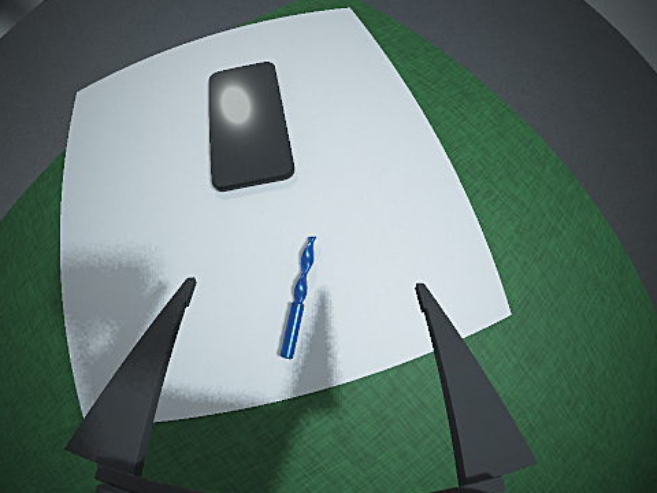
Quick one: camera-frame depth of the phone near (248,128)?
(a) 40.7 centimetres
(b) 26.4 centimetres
b
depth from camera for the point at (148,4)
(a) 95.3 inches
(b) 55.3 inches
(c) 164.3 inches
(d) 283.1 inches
b
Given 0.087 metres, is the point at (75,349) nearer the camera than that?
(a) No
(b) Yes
a
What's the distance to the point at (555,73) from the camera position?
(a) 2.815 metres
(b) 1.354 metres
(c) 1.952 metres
b
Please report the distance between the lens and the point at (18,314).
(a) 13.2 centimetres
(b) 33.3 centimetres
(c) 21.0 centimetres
c
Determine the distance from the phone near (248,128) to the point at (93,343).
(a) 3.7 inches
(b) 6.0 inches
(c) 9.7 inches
c
